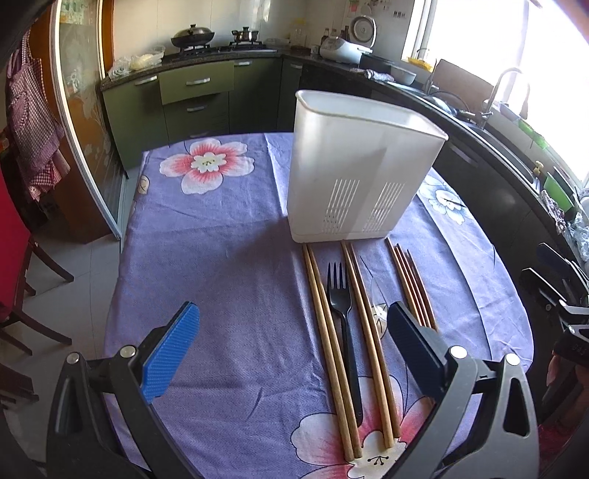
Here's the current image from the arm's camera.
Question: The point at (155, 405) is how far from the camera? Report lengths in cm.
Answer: 13.4 cm, roughly.

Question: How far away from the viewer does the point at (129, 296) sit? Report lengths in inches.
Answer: Its depth is about 7.7 in.

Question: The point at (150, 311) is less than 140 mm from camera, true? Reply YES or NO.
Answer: NO

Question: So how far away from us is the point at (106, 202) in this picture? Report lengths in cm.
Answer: I'd estimate 92.0 cm.

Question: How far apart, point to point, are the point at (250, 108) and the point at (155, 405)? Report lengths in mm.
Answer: It comes to 1757 mm.

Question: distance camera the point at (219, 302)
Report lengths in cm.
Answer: Roughly 20.9 cm from the viewpoint.

